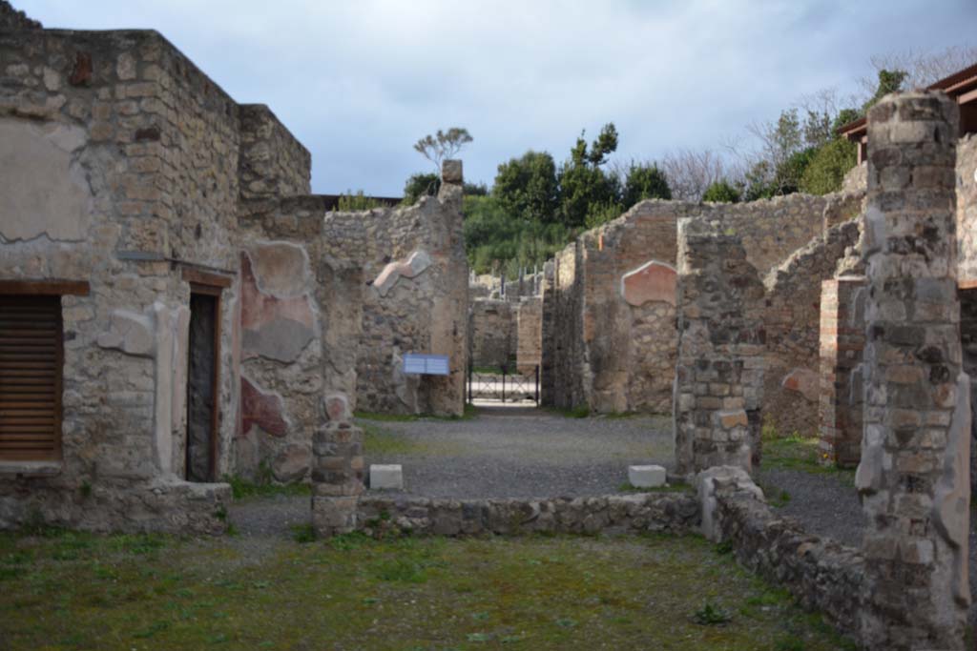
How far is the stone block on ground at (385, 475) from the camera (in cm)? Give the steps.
Endpoints: (368, 477), (403, 477)
Physical span ≈ 33.6 cm
Span in the image = 403 - 368 = 35 px
Focal length ≈ 1000 px
Distance from the camera = focal length × physical span / span in the image = 1000 × 33.6 / 35 = 960.0 cm
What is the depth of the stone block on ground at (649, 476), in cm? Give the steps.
Endpoints: (627, 476), (666, 476)
Physical span ≈ 39.2 cm
Span in the image = 666 - 627 = 39 px
Distance from the camera = focal length × physical span / span in the image = 1000 × 39.2 / 39 = 1005.1 cm
